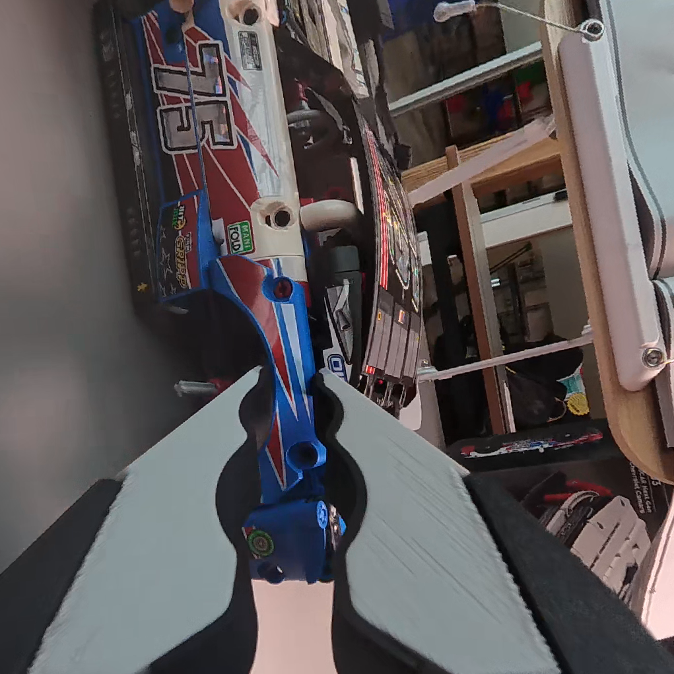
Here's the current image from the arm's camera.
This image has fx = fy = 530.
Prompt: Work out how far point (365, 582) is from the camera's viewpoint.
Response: Estimated at 2.8 inches.

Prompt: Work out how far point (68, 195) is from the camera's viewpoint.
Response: Estimated at 5.9 inches.

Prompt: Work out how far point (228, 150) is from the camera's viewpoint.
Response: Estimated at 6.3 inches.

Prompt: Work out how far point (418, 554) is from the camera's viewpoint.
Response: Estimated at 3.0 inches.

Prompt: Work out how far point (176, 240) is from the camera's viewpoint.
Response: Estimated at 6.2 inches.

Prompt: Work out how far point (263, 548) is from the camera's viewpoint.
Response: Estimated at 5.6 inches.

